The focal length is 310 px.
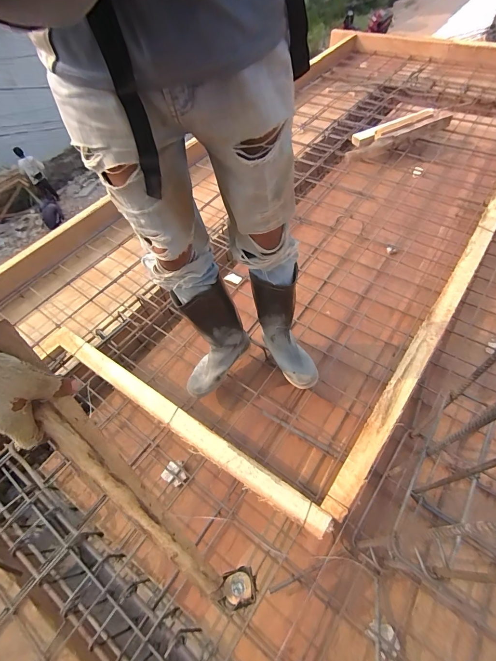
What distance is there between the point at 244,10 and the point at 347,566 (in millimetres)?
1059

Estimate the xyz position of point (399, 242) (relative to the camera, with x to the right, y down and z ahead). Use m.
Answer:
(0.694, -0.397, 1.463)

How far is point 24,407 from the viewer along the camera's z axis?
14.39 inches

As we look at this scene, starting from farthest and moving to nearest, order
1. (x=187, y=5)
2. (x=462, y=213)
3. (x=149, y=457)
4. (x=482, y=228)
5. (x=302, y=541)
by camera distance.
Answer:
(x=462, y=213) > (x=482, y=228) > (x=149, y=457) > (x=302, y=541) > (x=187, y=5)

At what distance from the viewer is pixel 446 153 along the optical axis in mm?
1920

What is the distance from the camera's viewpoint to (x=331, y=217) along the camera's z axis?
1562 millimetres

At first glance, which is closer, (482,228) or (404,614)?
(404,614)

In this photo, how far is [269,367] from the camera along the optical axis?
1116mm

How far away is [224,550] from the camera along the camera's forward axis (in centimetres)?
80.4

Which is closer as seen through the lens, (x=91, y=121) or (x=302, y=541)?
(x=91, y=121)

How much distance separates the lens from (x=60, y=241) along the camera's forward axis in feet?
4.949

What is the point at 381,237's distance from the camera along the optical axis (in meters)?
1.524

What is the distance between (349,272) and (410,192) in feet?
2.308

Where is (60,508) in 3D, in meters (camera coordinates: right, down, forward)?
(-0.514, 0.490, 0.838)

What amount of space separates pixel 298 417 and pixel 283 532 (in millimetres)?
308

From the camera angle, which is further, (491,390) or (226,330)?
(491,390)

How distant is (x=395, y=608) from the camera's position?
722mm

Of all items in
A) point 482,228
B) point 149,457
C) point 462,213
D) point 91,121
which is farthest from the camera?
point 462,213

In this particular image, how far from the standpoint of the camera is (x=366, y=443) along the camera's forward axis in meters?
0.829

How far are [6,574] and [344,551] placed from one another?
33.88 inches

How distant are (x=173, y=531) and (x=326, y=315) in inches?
35.62

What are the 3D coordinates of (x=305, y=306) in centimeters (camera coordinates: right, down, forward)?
(22.7, -8.9, 124.5)

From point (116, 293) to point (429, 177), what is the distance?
5.762 ft
